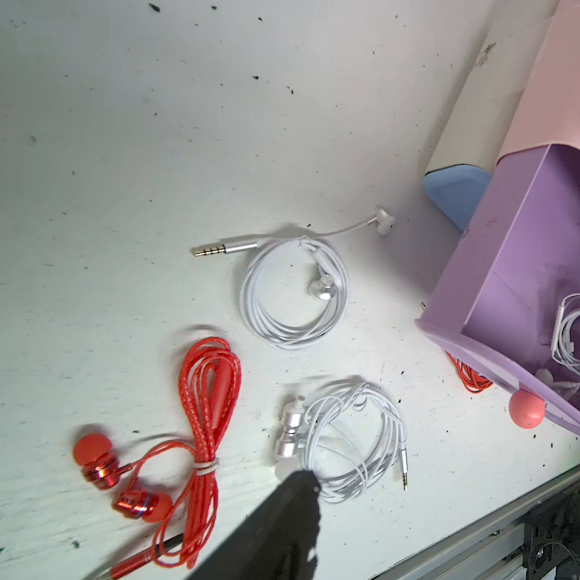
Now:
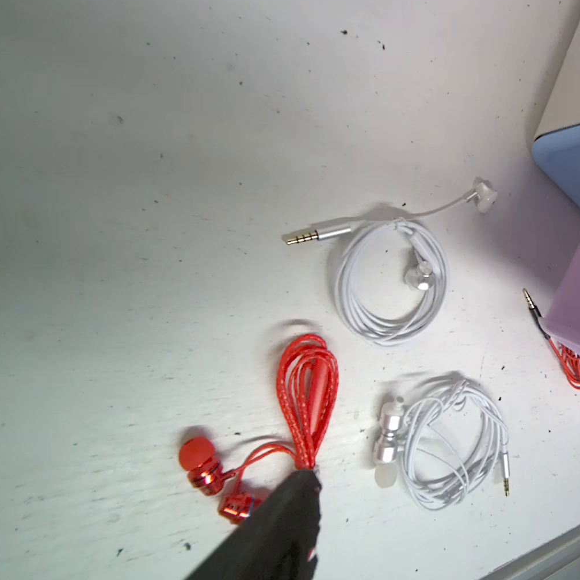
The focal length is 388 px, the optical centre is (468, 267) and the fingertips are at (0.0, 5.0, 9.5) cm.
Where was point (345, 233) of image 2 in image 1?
[252, 248]
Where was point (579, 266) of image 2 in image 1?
[446, 276]
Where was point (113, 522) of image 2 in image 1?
out of view
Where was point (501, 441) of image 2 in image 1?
[400, 439]
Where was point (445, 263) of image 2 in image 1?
[346, 277]
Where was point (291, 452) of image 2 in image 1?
[191, 449]
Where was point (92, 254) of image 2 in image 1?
out of view
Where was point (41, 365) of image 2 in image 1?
out of view
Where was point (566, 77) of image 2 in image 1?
[450, 127]
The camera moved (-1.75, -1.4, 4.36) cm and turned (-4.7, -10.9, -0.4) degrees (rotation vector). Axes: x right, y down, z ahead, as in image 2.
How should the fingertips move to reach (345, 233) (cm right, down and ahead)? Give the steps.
Match in image 1: (252, 248)
Lens distortion: small
Without the rotation = (252, 248) rotated by (4.7, 10.9, 0.4) degrees = (340, 217)
Disparity in y = 217 - 233 = -16 px
Pixels from centre = 217 - 267 = -50 px
Depth = (focal length × move down - pixels from centre × move ahead) / disparity = (388 × (-1.4) - (-50) × 4.36) / (-16) = (-543.2 - (-218)) / (-16) = -325.2 / (-16) = 20.3 cm
Right of the camera ≈ -6.4 cm
Down from the camera ≈ -1.6 cm
Offset = (right, down, depth) - fingertips = (-6.4, -1.6, 20.3) - (0.0, 5.0, 9.5) = (-6.4, -6.6, 10.8) cm
Would closing now pinch that exact spot? no
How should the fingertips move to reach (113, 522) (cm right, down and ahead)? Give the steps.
Match in image 1: out of view, so can't triangulate
Depth by eye ≈ 15.0 cm
Right of the camera ≈ -13.8 cm
Down from the camera ≈ 9.3 cm
Offset = (right, down, depth) - fingertips = (-13.8, 9.3, 15.0) - (0.0, 5.0, 9.5) = (-13.8, 4.3, 5.5) cm
Would closing now pinch that exact spot? no
